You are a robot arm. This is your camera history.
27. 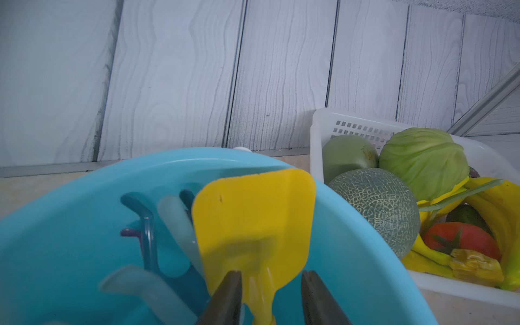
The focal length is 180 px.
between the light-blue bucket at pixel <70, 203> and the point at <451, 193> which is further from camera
the point at <451, 193>
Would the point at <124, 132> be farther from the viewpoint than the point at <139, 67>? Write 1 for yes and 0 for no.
1
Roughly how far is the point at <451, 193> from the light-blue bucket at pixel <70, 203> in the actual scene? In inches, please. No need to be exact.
about 16 inches
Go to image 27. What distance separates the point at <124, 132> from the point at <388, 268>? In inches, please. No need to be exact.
about 15 inches
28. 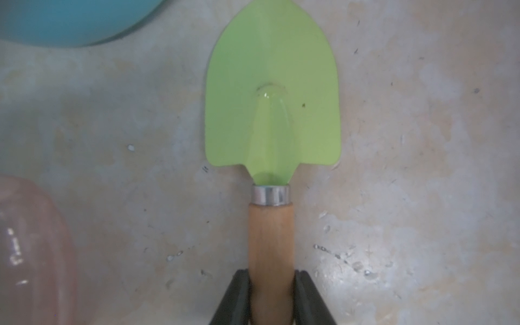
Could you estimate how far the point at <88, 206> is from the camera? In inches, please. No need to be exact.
about 4 inches
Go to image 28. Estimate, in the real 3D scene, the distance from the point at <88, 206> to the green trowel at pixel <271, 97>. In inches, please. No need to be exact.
about 4 inches
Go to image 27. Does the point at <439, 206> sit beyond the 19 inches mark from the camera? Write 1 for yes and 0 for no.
0
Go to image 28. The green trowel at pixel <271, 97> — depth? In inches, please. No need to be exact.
about 3 inches
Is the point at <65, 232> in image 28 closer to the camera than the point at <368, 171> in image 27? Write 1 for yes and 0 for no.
1
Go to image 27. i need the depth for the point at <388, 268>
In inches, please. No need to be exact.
about 4 inches
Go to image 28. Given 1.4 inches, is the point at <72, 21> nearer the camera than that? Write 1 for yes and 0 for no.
0
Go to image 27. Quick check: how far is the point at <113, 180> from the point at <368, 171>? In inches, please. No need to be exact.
about 10 inches
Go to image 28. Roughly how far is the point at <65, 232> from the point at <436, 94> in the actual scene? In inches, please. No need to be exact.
about 8 inches
